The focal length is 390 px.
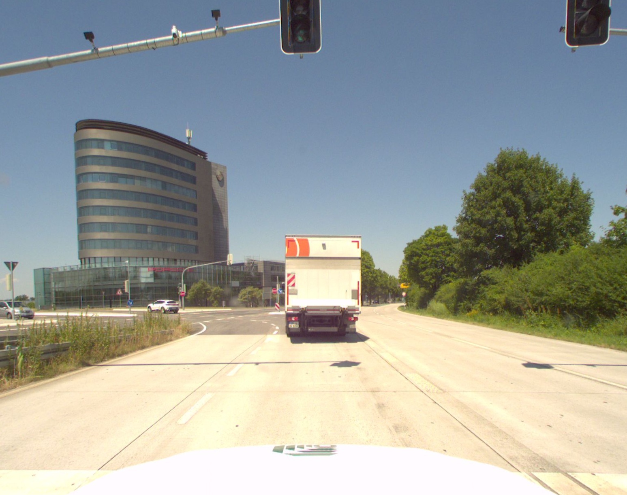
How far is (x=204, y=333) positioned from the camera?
17263 millimetres

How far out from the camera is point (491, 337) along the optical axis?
51.1 feet

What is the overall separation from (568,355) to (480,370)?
14.1 ft

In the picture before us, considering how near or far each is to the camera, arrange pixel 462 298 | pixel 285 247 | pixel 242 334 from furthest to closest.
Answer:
pixel 462 298
pixel 242 334
pixel 285 247

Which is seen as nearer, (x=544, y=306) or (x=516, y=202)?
(x=544, y=306)

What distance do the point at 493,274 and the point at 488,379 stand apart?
83.8ft

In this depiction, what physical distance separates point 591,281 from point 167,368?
60.4 feet

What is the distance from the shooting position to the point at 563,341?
46.2 feet

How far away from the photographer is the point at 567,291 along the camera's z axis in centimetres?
1936

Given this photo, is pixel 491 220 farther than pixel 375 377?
Yes

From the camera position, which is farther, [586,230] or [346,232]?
[586,230]

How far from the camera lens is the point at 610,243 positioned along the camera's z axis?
20.6 metres

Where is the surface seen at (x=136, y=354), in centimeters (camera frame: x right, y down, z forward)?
(-505, 301, 1072)

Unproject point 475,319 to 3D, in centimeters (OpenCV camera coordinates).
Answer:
(1084, 491, 2652)

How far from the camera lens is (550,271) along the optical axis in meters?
22.3

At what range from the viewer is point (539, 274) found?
899 inches

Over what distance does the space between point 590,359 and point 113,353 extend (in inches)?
491

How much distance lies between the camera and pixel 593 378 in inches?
298

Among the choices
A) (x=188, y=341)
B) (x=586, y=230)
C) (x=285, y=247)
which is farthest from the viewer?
(x=586, y=230)

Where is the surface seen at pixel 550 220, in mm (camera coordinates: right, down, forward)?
(17438, -1814, 30185)

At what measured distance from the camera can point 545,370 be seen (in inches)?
326

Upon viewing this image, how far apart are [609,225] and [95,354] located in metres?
23.2

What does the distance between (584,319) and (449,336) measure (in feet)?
23.8
